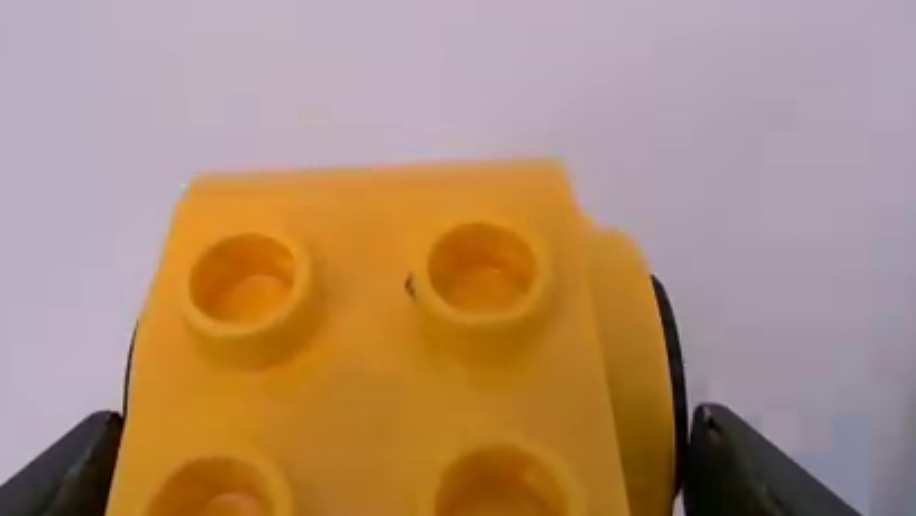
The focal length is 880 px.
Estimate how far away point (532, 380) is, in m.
0.07
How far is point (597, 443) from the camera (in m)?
0.07
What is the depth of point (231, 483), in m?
0.07
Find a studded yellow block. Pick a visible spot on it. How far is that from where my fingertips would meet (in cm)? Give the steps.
Where the fingertips would meet: at (413, 461), depth ≈ 9.5 cm
Studded yellow block: at (396, 443), depth ≈ 6.7 cm
Ahead = object depth − fingertip depth = 6.7 − 9.5 = -2.8 cm
Right of the fingertips ≈ -0.2 cm
Down from the fingertips ≈ -1.1 cm
Total distance = √(ahead² + right² + down²) = √((-2.8)² + (-0.2)² + (-1.1)²) = 3.0 cm
